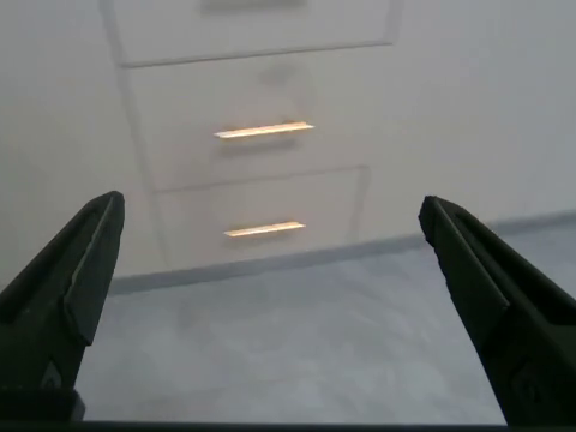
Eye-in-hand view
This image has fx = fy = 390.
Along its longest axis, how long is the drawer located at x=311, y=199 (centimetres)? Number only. 37.5
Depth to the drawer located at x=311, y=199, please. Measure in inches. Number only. 29.5
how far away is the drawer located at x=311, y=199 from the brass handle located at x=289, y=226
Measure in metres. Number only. 0.067
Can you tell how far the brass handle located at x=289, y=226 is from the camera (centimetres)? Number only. 76.8
